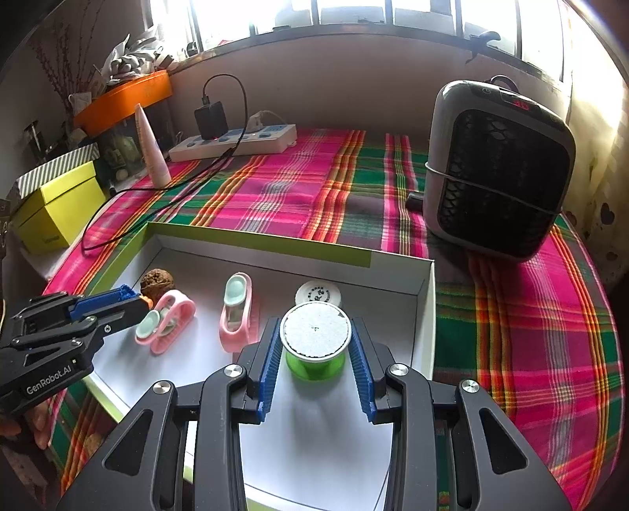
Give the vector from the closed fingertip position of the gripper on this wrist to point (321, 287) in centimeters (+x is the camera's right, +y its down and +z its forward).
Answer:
(0.4, -2.2, 1.6)

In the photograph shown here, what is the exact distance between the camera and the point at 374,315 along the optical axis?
0.481ft

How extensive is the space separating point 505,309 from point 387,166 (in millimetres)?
221

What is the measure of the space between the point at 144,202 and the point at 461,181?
39.5 cm

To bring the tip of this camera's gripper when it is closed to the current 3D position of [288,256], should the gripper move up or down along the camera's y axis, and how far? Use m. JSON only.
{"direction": "up", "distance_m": 0.041}

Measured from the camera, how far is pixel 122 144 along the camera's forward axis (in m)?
0.36

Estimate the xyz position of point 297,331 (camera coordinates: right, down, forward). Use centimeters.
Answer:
(-0.7, 3.2, 11.2)

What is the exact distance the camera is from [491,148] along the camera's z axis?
0.11 meters

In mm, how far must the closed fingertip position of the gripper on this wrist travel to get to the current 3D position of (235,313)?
47

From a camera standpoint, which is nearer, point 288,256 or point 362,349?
point 362,349

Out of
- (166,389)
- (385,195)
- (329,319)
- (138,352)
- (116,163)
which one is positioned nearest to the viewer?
(166,389)

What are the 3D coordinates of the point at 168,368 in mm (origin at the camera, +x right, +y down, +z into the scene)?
(-97, 71, 131)

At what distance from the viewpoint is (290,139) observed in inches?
13.94

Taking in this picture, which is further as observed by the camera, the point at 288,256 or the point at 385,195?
the point at 385,195

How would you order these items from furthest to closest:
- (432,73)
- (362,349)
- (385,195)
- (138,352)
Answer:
(432,73) > (385,195) > (138,352) > (362,349)

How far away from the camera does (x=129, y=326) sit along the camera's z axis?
126mm

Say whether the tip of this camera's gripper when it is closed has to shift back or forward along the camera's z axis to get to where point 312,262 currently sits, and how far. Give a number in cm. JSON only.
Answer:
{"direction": "forward", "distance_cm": 2.9}

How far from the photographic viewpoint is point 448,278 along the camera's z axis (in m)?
0.16

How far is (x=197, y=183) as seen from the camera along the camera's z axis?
0.31 meters

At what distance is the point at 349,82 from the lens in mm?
361

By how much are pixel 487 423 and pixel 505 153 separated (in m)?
0.15

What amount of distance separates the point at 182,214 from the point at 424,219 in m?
0.26

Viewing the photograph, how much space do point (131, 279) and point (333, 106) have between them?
0.45 meters

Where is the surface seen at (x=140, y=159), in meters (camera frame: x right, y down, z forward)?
(-0.401, -0.242, 0.418)

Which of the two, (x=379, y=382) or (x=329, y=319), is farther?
(x=329, y=319)

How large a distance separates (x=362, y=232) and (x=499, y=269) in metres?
0.13

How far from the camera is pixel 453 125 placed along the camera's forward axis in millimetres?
117
